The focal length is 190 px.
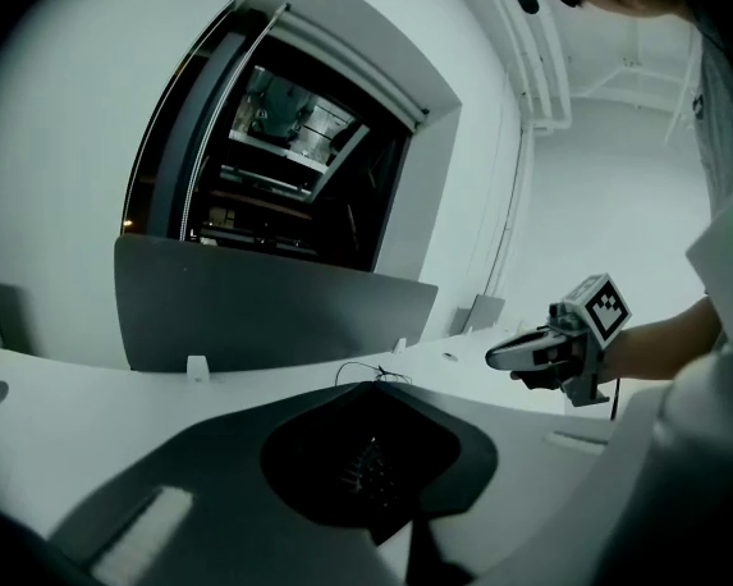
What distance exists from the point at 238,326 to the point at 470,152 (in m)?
1.05

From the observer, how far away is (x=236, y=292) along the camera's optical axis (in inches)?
11.42

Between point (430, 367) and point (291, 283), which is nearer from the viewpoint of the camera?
point (291, 283)

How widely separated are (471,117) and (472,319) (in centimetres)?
103.3

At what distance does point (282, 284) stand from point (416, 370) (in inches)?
17.88

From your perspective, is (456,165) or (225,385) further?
(456,165)

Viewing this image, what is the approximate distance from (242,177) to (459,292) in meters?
1.81

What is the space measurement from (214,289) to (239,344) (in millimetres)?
117

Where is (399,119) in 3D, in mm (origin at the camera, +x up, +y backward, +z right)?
(740, -643, 136)

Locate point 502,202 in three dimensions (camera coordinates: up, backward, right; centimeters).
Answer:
(66.1, -115.3, 99.4)

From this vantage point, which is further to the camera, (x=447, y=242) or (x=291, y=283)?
(x=447, y=242)

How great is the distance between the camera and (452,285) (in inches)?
37.00

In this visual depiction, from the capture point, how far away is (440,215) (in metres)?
0.66

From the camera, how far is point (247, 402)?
0.962 feet

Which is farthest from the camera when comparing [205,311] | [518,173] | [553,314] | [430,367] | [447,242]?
[518,173]

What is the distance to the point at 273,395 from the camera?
1.079ft

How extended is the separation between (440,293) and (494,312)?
2.526ft

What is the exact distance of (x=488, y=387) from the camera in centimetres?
54.9

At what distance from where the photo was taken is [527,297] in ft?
4.56

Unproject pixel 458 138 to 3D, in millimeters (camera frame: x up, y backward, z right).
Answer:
(617, -595, 365)

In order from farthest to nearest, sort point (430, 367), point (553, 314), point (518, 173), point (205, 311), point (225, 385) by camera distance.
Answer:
1. point (518, 173)
2. point (430, 367)
3. point (225, 385)
4. point (205, 311)
5. point (553, 314)

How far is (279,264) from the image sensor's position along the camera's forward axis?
31.9cm

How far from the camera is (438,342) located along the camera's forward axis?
826 mm
